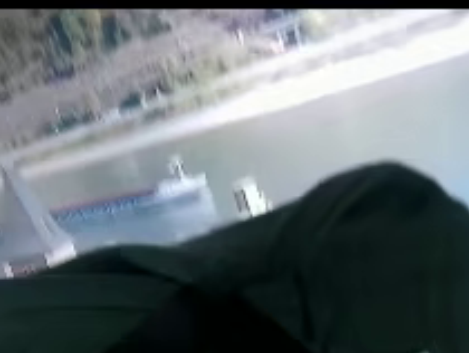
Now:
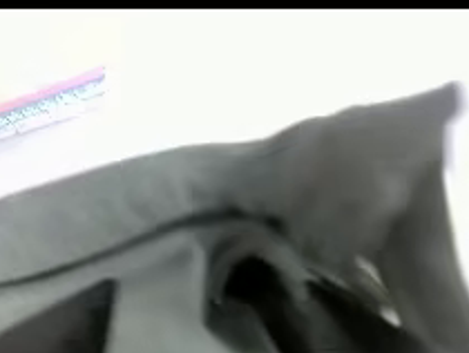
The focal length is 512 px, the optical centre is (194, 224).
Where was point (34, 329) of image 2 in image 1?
on the gripper
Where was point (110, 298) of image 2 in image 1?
on the gripper
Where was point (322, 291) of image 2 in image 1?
on the gripper
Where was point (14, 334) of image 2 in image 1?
on the gripper
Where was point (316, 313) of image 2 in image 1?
on the gripper
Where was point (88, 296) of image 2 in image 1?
on the gripper
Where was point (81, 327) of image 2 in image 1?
on the gripper
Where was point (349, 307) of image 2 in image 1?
on the gripper
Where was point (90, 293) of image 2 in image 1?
on the gripper
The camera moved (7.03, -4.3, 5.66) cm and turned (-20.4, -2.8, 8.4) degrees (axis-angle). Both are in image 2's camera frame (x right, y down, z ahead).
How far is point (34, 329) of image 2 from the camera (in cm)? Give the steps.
Same point in image 1: it moves with the camera, so can't triangulate
Depth by eye ≈ 12.3 cm
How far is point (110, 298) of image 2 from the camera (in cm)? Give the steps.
Same point in image 1: it moves with the camera, so can't triangulate
Depth by eye ≈ 16.2 cm
